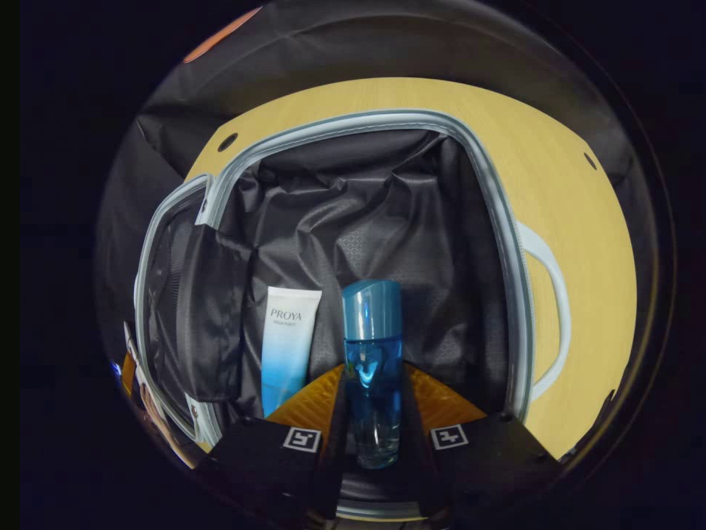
(1) Tell me by how much the surface at (312, 258) is farther from the camera than the surface at (498, 406).
(a) 15cm (b) 10cm
Solution: b
(2) Give me the range from the camera to the surface at (392, 139).
(a) 5cm (b) 16cm (c) 9cm (d) 3cm
Solution: b
(3) Estimate how far from the lens the surface at (212, 256) is.
(a) 16cm (b) 112cm (c) 31cm (d) 59cm
Solution: a
